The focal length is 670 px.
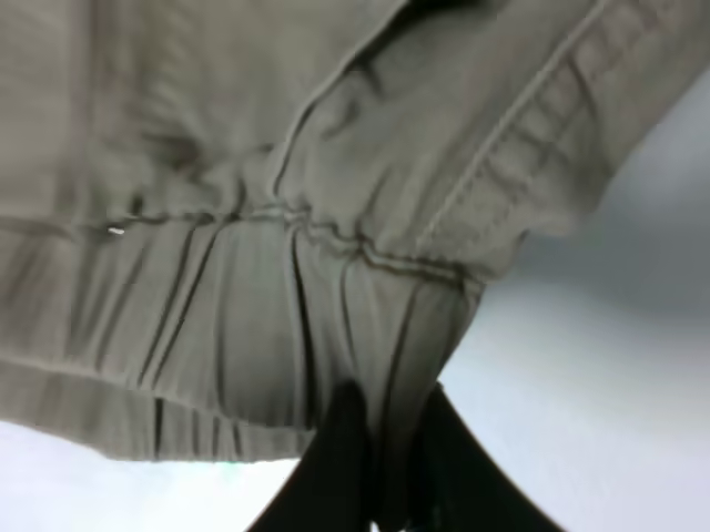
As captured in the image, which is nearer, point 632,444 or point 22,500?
point 632,444

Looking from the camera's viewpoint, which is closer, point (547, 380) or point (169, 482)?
point (547, 380)

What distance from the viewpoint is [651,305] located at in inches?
7.46

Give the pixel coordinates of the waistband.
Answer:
(256, 321)

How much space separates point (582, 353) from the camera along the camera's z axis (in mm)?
194

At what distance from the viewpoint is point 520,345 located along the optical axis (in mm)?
197

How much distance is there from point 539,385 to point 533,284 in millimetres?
29

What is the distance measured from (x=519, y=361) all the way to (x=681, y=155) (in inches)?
2.82

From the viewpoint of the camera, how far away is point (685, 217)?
186mm

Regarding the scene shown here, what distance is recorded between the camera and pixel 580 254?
192 mm

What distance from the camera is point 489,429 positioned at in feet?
0.657

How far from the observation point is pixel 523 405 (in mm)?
198

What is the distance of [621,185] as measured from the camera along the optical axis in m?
0.188

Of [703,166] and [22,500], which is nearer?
[703,166]

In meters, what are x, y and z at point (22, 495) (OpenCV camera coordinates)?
(-0.112, 0.079, 0.231)

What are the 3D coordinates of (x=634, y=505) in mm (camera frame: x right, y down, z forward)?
(80, 69, 194)

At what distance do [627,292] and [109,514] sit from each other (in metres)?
0.178
